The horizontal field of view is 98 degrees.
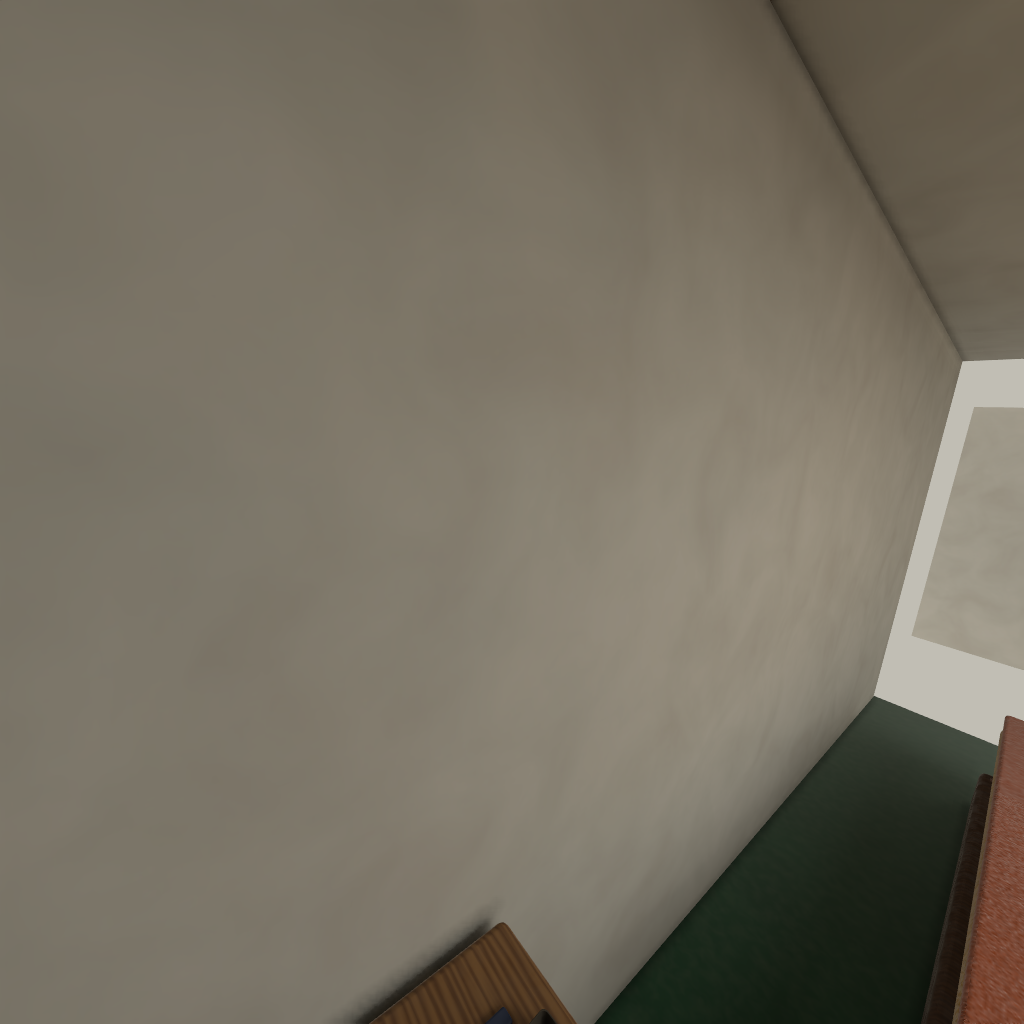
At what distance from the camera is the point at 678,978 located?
1.518m

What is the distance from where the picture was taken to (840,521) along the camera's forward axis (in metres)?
2.031

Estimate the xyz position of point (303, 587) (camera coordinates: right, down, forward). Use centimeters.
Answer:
(-25.9, 9.4, 55.1)

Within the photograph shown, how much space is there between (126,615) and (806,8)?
1.611m

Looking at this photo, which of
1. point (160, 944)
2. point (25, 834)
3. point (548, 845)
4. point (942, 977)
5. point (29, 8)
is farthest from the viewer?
point (942, 977)

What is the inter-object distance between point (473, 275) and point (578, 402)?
0.282 m

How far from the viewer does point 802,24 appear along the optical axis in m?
0.966

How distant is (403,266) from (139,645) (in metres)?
0.517

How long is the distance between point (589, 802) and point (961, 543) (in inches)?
246.19

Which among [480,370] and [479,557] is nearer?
[480,370]

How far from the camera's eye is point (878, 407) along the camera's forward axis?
6.773 ft

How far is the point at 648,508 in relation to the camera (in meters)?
1.006

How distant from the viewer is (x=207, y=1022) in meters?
0.582

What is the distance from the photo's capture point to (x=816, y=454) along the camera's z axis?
5.412ft

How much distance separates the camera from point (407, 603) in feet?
2.136

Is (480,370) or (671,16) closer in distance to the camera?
(480,370)

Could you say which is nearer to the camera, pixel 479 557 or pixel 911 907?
pixel 479 557

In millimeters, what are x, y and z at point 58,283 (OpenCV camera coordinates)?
(-381, -192, 373)

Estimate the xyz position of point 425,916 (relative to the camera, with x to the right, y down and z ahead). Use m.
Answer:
(-0.157, 0.732, 0.803)

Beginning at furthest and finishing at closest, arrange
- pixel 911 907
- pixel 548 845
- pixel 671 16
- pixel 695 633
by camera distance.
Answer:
pixel 911 907 > pixel 695 633 > pixel 548 845 > pixel 671 16

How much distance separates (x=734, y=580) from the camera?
54.89 inches

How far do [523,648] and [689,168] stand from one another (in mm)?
981

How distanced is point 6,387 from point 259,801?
20.60 inches
